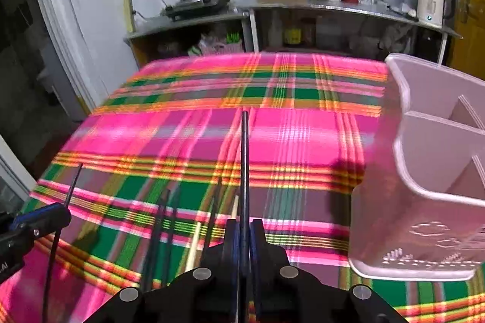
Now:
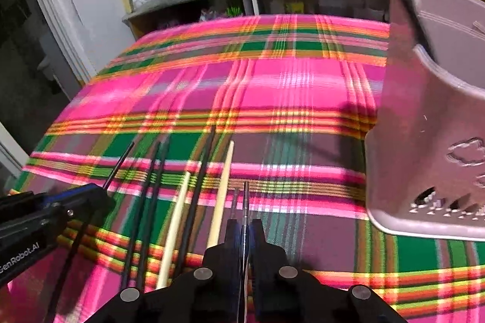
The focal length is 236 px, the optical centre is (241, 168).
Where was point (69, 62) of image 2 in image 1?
[70, 79]
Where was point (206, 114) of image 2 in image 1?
[212, 165]
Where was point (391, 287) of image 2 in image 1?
hidden
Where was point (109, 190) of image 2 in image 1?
[123, 230]
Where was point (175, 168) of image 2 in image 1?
[187, 217]
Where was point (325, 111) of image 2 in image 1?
[319, 168]
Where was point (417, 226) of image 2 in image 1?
[390, 272]
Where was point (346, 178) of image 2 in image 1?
[333, 231]
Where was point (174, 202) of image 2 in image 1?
[188, 248]
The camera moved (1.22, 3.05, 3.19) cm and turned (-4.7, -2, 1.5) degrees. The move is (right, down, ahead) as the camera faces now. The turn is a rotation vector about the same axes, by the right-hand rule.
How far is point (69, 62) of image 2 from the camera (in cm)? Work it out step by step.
Same point in image 1: (70, 79)
Lens distortion: too large to triangulate
Estimated depth ≈ 98.6 cm
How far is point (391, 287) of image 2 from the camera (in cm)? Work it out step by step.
Same point in image 1: hidden, so can't triangulate
Estimated depth ≈ 10.8 cm
